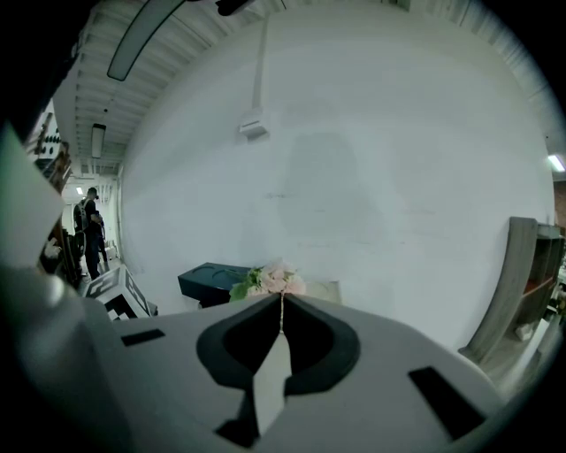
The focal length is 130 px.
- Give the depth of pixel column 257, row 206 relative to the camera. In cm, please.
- 42.9 cm
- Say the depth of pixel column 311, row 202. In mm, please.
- 369 mm
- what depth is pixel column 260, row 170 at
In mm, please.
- 415 mm
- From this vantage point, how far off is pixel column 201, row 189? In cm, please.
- 51.9 cm
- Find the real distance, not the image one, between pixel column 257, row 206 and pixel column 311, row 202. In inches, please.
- 6.9 in
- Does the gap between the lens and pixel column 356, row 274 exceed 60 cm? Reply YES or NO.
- NO
